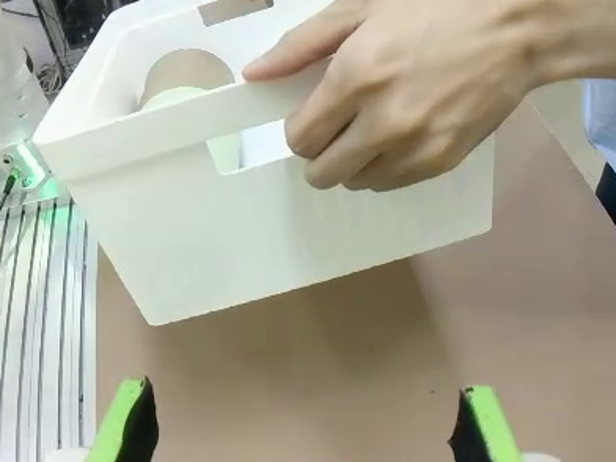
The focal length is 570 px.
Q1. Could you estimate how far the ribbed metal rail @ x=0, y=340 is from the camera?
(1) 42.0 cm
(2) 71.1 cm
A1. (2)

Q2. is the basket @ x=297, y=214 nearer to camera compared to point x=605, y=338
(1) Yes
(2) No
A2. (1)

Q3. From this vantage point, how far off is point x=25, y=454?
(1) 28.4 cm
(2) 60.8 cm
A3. (2)

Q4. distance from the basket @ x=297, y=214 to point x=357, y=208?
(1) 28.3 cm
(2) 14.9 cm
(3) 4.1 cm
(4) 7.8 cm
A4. (3)

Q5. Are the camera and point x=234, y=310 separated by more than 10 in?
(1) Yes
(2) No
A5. (1)

